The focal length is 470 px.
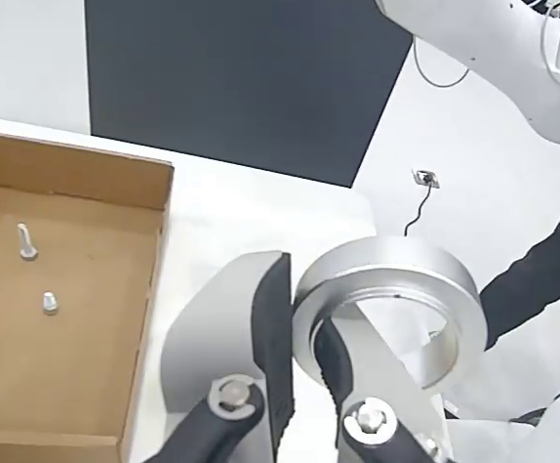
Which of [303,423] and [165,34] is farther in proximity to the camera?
[165,34]

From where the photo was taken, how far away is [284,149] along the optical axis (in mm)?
1336

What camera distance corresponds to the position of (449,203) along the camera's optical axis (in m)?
2.090

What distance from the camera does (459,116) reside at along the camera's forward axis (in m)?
2.853

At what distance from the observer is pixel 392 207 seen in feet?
6.394

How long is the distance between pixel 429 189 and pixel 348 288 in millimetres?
2126

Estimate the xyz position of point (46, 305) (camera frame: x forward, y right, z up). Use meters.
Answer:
(0.418, -0.210, -0.066)

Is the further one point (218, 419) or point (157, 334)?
point (157, 334)

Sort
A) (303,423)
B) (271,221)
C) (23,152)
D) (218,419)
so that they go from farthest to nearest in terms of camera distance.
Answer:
(271,221)
(23,152)
(303,423)
(218,419)

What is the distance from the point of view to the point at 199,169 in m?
0.637

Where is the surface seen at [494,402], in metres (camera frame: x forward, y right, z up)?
(1.281, 0.629, -0.497)

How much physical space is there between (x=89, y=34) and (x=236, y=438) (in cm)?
126.0

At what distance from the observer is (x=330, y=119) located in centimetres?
126.2

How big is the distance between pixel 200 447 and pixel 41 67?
2.377m

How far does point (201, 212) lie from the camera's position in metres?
0.578

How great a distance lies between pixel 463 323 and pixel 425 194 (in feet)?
6.795

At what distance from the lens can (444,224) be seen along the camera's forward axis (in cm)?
196.1

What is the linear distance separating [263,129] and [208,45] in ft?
0.807

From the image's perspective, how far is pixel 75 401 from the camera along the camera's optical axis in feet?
1.211

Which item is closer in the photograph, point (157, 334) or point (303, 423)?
point (303, 423)

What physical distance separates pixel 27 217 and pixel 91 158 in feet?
0.300

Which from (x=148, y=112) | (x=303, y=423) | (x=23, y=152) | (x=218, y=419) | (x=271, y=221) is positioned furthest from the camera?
(x=148, y=112)

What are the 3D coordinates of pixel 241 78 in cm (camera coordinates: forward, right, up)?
(119.8, -9.3, 36.8)
